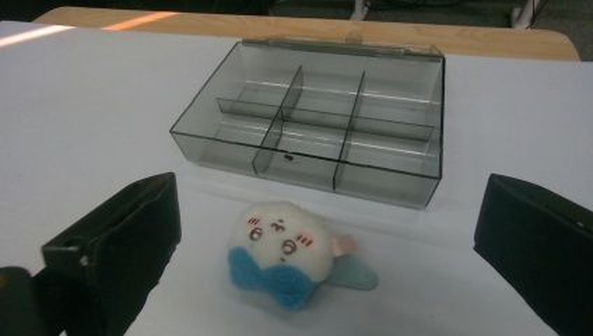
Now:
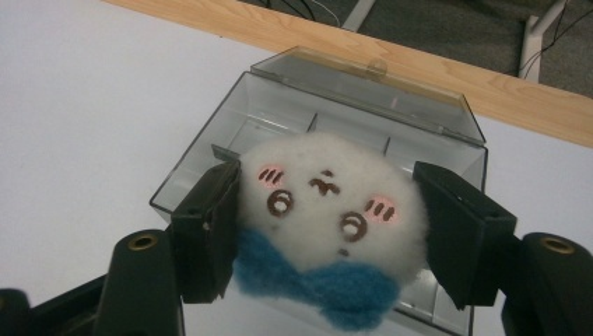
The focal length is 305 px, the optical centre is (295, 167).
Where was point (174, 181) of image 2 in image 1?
[188, 116]
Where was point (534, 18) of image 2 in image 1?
[517, 10]
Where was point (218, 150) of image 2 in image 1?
[225, 102]
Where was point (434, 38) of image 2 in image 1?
hidden
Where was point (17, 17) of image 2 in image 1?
[57, 52]
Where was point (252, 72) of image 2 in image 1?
[243, 41]
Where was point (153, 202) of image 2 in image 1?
[172, 130]
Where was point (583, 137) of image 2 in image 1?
[549, 59]
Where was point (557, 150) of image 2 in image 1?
[521, 67]
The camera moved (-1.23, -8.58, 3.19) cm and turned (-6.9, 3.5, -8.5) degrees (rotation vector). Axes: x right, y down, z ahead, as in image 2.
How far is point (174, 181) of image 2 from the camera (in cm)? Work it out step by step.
In image 1: (188, 116)
Lens distortion: small
Corrected for the turn = (188, 116) rotated by (6.9, -3.5, 8.5) degrees = (175, 58)
Disparity in y = 58 - 181 = -123 px
Pixels from centre = 58 - 167 = -109 px
Depth = (focal length * move down - pixels from centre * move ahead) / disparity = (305 * (-8.58) - (-109) * 3.19) / (-123) = (-2616.9 - (-347.71)) / (-123) = -2269.19 / (-123) = 18.4 cm
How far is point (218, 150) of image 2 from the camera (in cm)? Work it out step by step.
In image 1: (225, 102)
Lens distortion: small
Corrected for the turn = (225, 102) rotated by (6.9, -3.5, 8.5) degrees = (216, 49)
Disparity in y = 49 - 150 = -101 px
Pixels from centre = 49 - 167 = -118 px
Depth = (focal length * move down - pixels from centre * move ahead) / disparity = (305 * (-8.58) - (-118) * 3.19) / (-101) = (-2616.9 - (-376.42)) / (-101) = -2240.48 / (-101) = 22.2 cm
